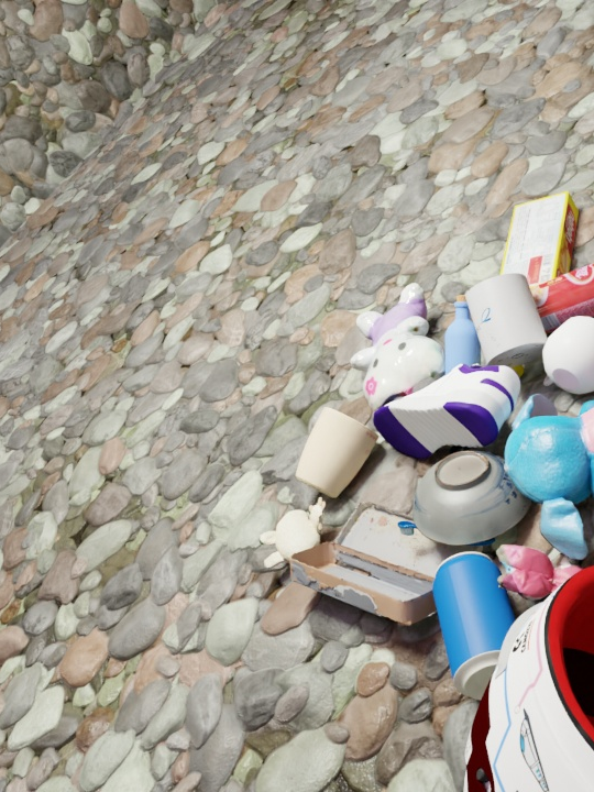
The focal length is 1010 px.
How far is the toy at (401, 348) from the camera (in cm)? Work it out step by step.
Edge pixels: (350, 364), (429, 324)
True size ≈ 12.6 cm
Size in the image = sqrt((429 - 350)^2 + (364 - 324)^2) = 89 px
Depth = focal length * true size / size in the image = 1010 * 12.6 / 89 = 143.0 cm
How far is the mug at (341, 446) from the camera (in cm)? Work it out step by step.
Edge pixels: (352, 417), (312, 488)
True size ≈ 11.1 cm
Size in the image = sqrt((352 - 312)^2 + (488 - 417)^2) = 81 px
Depth = focal length * true size / size in the image = 1010 * 11.1 / 81 = 138.4 cm
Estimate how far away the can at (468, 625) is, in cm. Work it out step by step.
Edge pixels: (449, 556), (481, 697)
True size ≈ 15.4 cm
Size in the image = sqrt((481 - 449)^2 + (697 - 556)^2) = 145 px
Depth = focal length * true size / size in the image = 1010 * 15.4 / 145 = 107.3 cm
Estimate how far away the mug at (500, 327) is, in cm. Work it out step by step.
Edge pixels: (506, 273), (529, 370)
True size ≈ 12.9 cm
Size in the image = sqrt((529 - 506)^2 + (370 - 273)^2) = 100 px
Depth = focal length * true size / size in the image = 1010 * 12.9 / 100 = 130.3 cm
